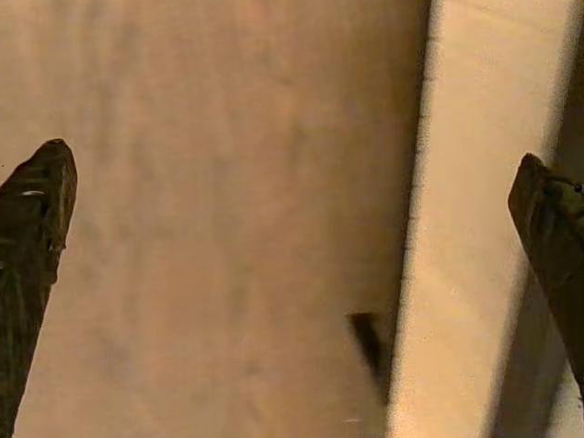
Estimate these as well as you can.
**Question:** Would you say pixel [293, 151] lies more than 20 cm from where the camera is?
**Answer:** yes

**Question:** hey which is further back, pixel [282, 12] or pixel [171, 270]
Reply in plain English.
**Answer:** The farther one is pixel [171, 270].

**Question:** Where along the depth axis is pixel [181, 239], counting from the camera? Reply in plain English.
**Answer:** 46.8 cm or so.

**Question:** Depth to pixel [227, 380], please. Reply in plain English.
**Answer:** 53.9 cm or so.

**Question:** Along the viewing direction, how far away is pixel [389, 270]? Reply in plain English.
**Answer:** It's 52.1 cm away.

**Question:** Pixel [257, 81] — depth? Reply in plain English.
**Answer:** Maybe 42.3 cm.

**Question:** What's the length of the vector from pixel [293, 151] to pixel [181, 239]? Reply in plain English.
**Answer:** I get 11.3 cm.

